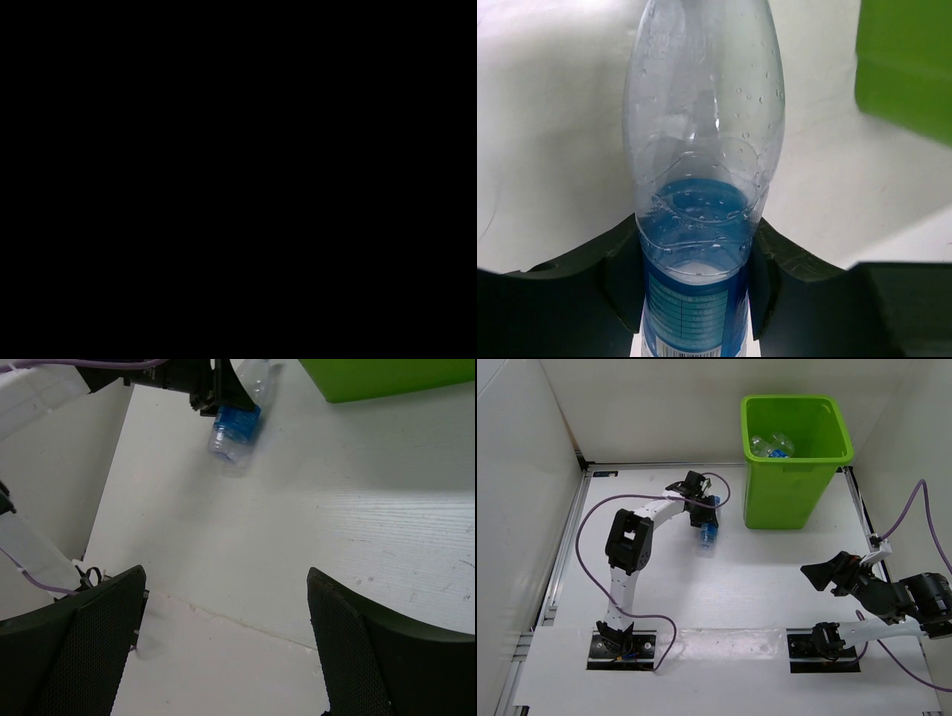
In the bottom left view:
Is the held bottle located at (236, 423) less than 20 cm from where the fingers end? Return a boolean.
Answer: False
